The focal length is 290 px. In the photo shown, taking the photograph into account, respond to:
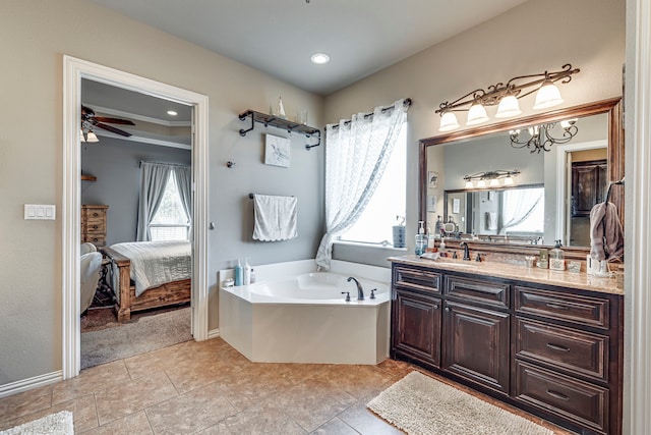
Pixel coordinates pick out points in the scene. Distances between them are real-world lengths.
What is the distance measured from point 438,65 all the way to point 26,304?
373 cm

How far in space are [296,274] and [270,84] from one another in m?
2.22

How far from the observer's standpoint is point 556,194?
2.11 meters

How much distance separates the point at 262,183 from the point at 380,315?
6.08ft

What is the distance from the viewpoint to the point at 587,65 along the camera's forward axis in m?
1.95

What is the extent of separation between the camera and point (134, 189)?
228 inches

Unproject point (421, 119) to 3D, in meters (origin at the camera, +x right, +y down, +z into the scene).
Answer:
(0.93, -0.94, 2.84)

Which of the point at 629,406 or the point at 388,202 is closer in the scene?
the point at 629,406

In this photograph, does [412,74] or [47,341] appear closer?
[47,341]

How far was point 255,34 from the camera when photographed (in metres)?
2.58

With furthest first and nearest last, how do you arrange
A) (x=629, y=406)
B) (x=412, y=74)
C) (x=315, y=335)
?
(x=412, y=74), (x=315, y=335), (x=629, y=406)

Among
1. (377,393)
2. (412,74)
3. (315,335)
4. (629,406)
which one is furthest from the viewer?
(412,74)

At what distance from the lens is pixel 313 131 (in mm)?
3559

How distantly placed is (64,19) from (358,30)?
2201 mm

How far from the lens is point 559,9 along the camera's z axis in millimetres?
2055

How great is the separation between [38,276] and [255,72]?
2603mm

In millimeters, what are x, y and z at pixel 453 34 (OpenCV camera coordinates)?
(1110, -1592, 2562)

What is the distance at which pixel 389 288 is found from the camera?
294cm

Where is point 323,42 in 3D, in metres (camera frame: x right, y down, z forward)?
(-0.01, -1.59, 2.68)

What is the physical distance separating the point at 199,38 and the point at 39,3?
3.47 feet

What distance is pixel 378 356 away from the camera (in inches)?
95.3

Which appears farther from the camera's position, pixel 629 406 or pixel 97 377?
pixel 97 377

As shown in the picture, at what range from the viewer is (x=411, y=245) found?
293 centimetres
